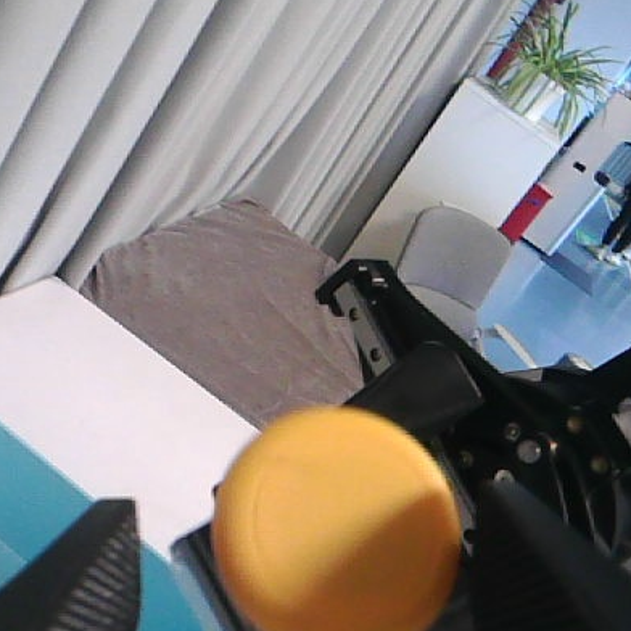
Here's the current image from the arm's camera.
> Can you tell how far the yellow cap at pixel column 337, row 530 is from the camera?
Approximately 109 millimeters.
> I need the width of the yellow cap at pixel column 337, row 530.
Close to 37 millimeters.
